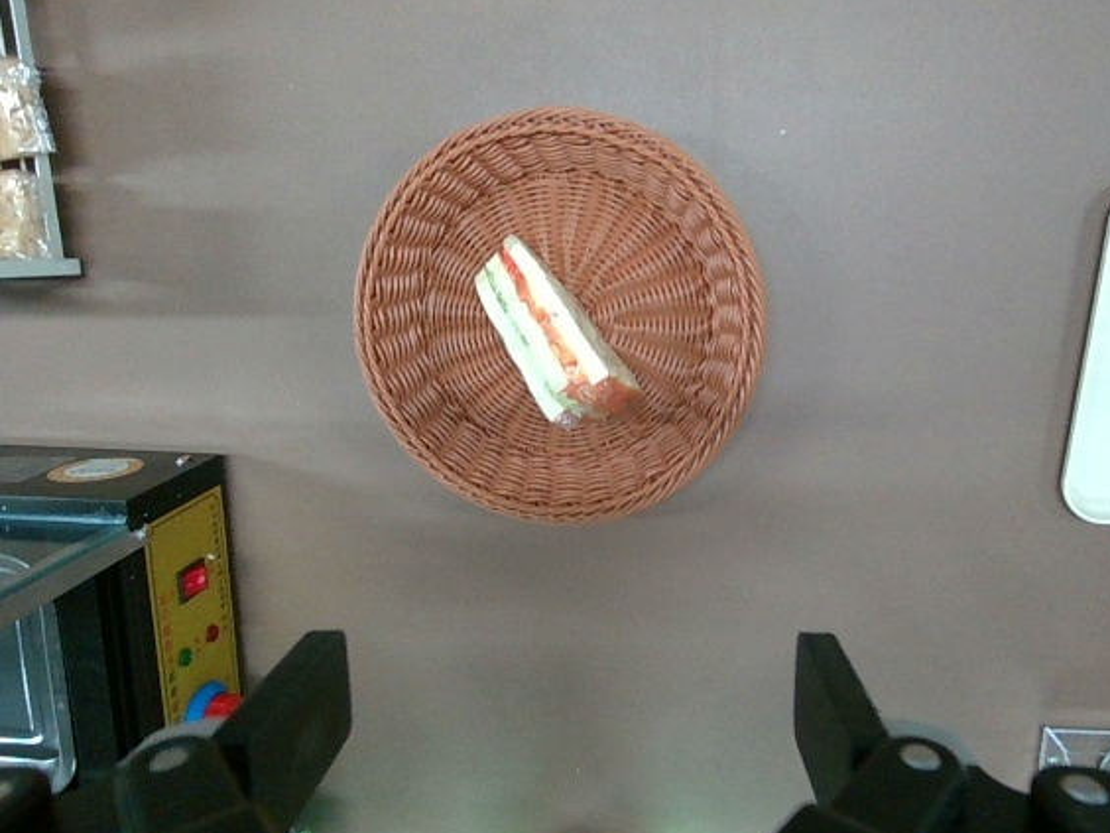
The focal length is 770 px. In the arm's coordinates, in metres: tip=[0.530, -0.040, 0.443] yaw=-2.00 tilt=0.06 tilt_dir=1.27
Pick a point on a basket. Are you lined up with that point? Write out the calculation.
Basket: pixel (642, 268)
Where the gripper would land: (648, 370)
Offset right in the picture ≈ -0.004 m
Offset up in the picture ≈ 0.078 m
Picture right, in the arm's axes = (cos(yaw), sin(yaw)) = (cos(-2.00), sin(-2.00)) = (-0.416, -0.909)
Picture up, in the arm's axes = (-sin(yaw), cos(yaw)) = (0.909, -0.416)
Move = offset right × picture right + offset up × picture up = -0.004 × (-0.416, -0.909) + 0.078 × (0.909, -0.416) = (0.073, -0.029) m
New position = tip + move = (0.530, -0.040) + (0.073, -0.029) = (0.603, -0.069) m
Length of the move = √(0.073² + (-0.029)²) = 0.079 m
Lined up (within 0.02 m)? 0.079 ≥ 0.02, so no
